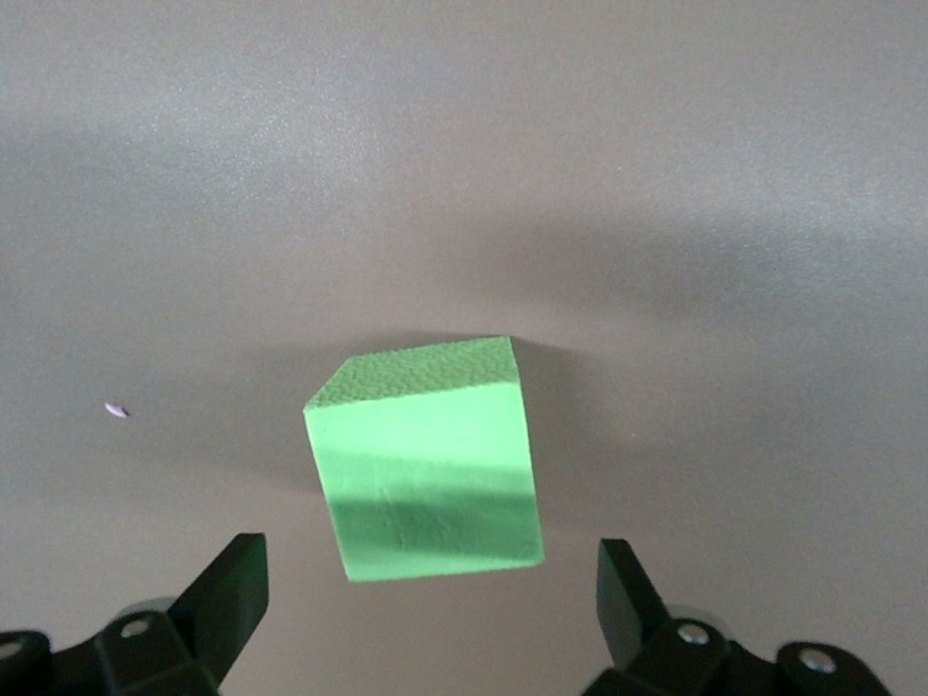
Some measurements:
How wide must the gripper open to fit around the green block near [416, 428]? Measure in inches. Number only.
2.4
i need the depth for the green block near [416, 428]
Measure in inches. Number only.
6.2
